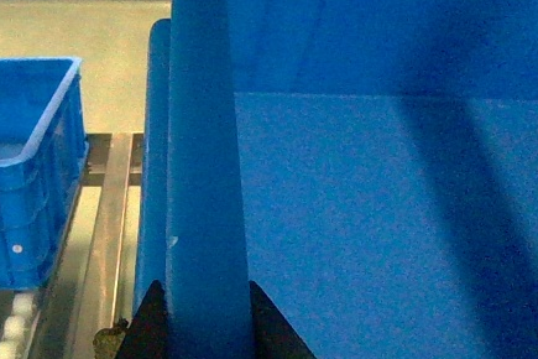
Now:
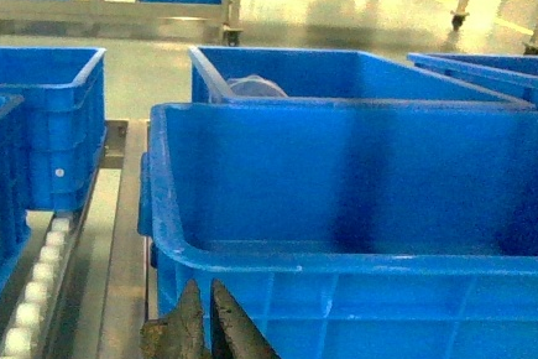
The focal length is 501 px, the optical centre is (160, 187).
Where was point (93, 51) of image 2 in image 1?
[68, 63]
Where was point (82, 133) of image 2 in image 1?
[42, 197]
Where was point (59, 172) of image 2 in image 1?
[17, 249]
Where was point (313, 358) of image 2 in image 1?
out of view
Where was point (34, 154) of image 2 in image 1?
out of view
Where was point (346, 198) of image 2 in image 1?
hidden
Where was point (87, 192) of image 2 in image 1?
[56, 249]
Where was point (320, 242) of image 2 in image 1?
hidden
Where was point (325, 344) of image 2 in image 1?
out of view
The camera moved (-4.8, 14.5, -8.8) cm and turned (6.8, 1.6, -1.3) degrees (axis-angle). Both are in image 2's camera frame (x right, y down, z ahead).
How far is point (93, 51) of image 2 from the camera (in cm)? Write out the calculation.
Match in image 1: (68, 63)
Lens distortion: small
With the camera's turn undone = (68, 63) rotated by (-6.8, -1.6, 1.3) degrees = (58, 122)
Shift in y = 122 − 51 = 71 px
Pixels from centre = 122 − 187 = -65 px
Depth = (focal length × move down − pixels from centre × move ahead) / shift = (501 × 14.5 − (-65) × (-8.8)) / 71 = (7264.5 − 572) / 71 = 6692.5 / 71 = 94.3 cm
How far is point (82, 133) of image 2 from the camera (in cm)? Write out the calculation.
Match in image 1: (42, 197)
Lens distortion: small
With the camera's turn undone = (42, 197) rotated by (-6.8, -1.6, 1.3) degrees = (25, 254)
Shift in y = 254 − 133 = 121 px
Pixels from centre = 254 − 187 = 67 px
Depth = (focal length × move down − pixels from centre × move ahead) / shift = (501 × 14.5 − 67 × (-8.8)) / 121 = (7264.5 − (-589.6)) / 121 = 7854.1 / 121 = 64.9 cm
